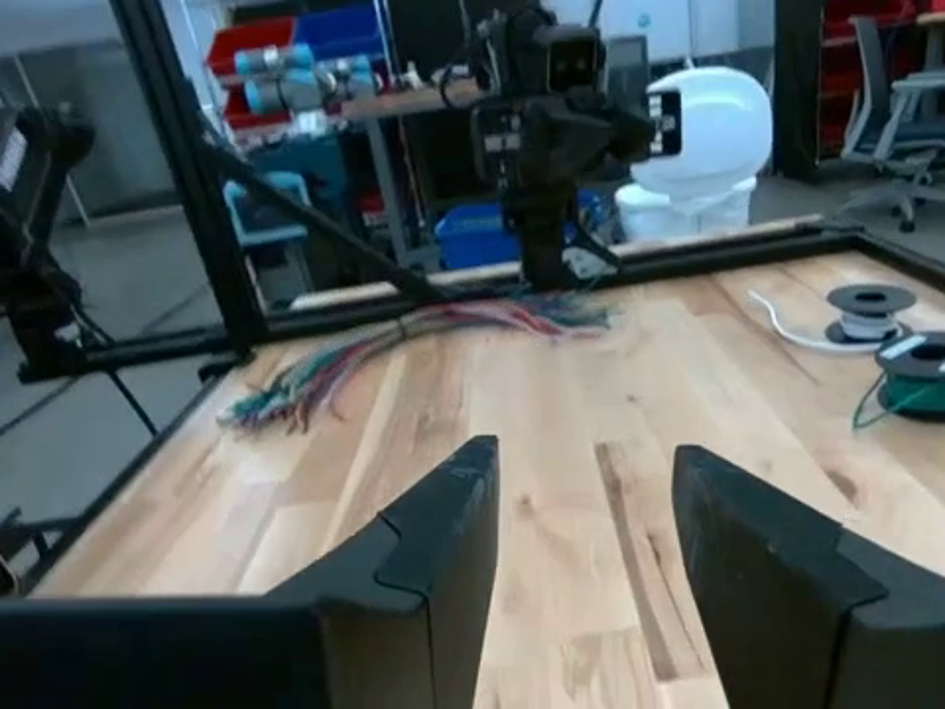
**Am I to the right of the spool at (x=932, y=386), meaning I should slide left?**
no

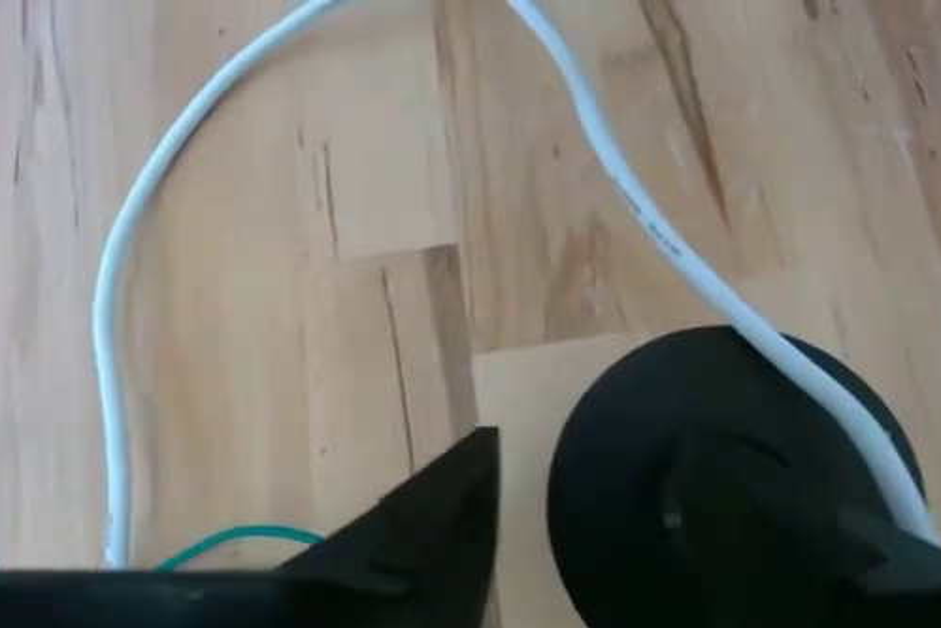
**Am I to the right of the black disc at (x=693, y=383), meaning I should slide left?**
no

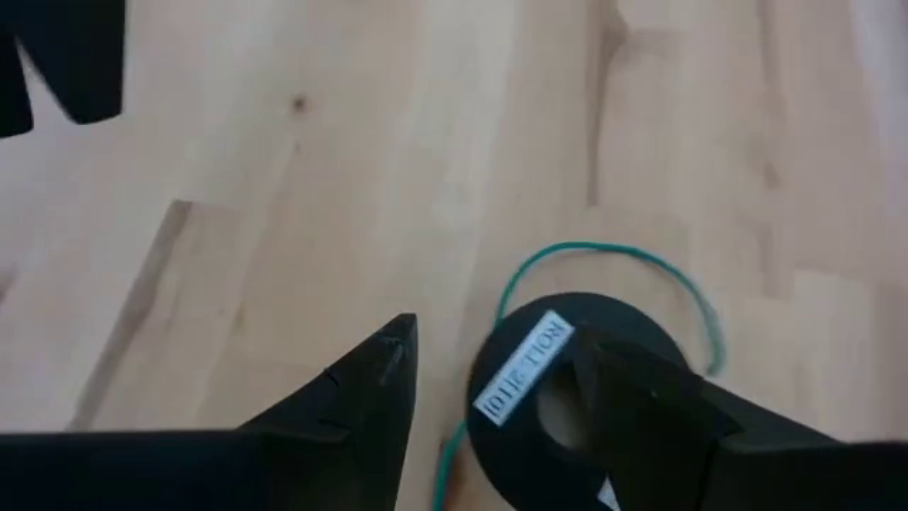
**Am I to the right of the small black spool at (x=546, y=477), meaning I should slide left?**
no

